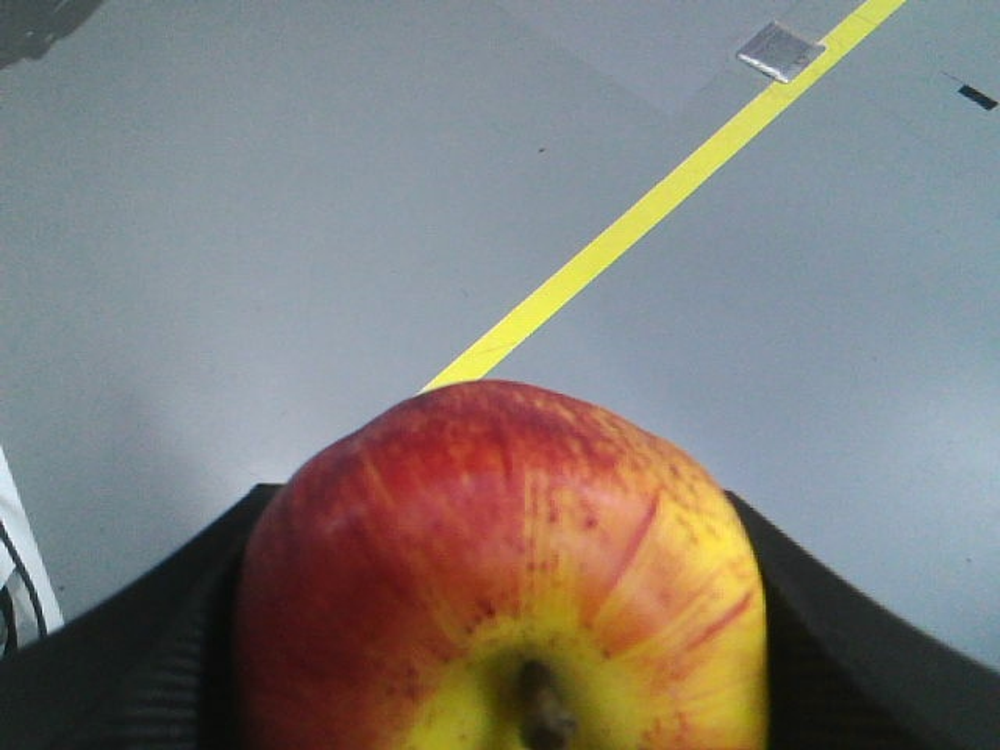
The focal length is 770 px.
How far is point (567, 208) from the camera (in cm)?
140.7
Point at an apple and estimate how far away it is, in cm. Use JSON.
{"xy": [502, 569], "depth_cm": 8.1}
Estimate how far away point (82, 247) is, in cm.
152.2
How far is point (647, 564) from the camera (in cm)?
8.4
